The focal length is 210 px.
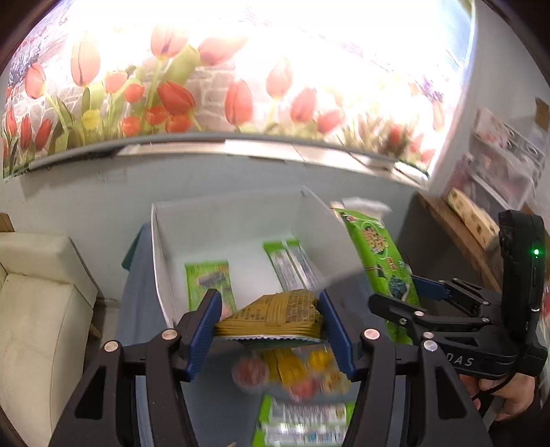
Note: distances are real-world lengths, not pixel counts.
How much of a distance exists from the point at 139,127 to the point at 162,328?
1.261 feet

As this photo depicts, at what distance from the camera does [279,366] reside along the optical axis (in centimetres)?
24.0

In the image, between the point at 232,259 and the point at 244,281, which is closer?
the point at 244,281

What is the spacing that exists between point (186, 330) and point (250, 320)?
30 millimetres

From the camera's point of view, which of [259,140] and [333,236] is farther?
[259,140]

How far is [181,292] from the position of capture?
314 millimetres

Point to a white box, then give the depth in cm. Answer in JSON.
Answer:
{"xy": [178, 240], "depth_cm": 34.8}

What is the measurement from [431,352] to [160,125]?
495 millimetres

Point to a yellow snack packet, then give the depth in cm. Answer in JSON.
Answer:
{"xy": [275, 314], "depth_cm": 9.4}

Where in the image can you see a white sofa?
(37, 292)

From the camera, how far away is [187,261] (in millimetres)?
365

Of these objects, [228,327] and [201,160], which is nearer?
[228,327]

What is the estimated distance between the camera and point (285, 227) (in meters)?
0.448

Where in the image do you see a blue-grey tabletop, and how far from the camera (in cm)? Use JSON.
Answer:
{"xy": [137, 309], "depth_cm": 27.4}

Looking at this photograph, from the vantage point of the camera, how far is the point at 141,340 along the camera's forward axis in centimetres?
24.1

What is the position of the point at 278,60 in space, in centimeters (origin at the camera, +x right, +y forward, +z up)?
(1.4, 31.4, 35.6)

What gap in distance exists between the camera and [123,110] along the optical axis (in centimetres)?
29.1

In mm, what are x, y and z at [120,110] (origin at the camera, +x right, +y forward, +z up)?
(-308, 289, 258)

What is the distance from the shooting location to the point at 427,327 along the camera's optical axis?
0.362 ft

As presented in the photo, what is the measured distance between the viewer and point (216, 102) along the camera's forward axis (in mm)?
352

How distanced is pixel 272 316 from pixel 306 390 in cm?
23.0
